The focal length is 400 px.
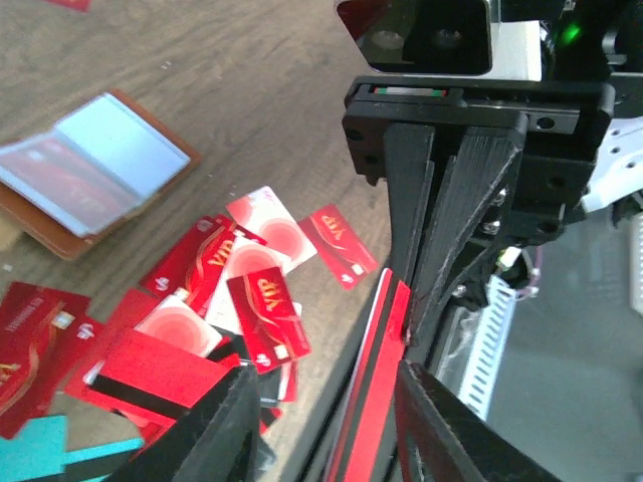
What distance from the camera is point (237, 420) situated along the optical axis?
0.078 m

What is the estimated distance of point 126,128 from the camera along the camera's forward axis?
13.88 inches

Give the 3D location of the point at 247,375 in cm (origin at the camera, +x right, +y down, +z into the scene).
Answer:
(-1.7, 2.9, 8.7)

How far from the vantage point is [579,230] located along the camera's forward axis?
2.029ft

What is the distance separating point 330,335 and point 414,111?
10.24 inches

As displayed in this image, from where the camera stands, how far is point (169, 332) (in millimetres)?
309

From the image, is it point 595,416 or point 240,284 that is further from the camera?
point 595,416

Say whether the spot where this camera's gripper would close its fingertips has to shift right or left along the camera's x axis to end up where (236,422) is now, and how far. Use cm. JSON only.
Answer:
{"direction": "left", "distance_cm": 1.8}

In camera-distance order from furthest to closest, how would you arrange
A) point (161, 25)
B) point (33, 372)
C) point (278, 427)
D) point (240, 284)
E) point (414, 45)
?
point (161, 25) > point (240, 284) > point (278, 427) > point (33, 372) > point (414, 45)

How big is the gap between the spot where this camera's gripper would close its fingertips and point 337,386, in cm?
27.7

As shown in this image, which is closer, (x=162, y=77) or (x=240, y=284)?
(x=240, y=284)

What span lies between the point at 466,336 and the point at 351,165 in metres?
0.236

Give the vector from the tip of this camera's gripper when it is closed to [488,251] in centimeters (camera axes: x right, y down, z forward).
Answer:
(7.1, -3.2, 7.6)

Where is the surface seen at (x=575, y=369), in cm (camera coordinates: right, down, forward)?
(31.6, 15.8, 49.3)

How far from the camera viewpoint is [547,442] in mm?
430

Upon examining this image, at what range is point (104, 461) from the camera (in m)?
0.263

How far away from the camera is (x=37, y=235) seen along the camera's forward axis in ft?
0.900

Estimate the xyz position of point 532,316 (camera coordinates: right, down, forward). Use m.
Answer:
(0.264, 0.092, 0.497)

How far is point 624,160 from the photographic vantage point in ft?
1.099

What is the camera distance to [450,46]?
12.8 cm

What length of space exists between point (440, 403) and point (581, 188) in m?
0.132

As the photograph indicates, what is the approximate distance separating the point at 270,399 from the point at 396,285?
24.4 cm

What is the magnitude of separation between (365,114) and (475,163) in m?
0.049

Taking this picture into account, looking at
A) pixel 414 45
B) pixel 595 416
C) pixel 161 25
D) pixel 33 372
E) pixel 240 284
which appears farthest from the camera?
pixel 595 416

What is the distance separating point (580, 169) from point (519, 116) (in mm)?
39

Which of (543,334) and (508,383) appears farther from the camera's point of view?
(543,334)

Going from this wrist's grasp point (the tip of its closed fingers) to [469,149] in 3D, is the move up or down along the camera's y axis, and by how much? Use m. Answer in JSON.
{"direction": "up", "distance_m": 0.068}
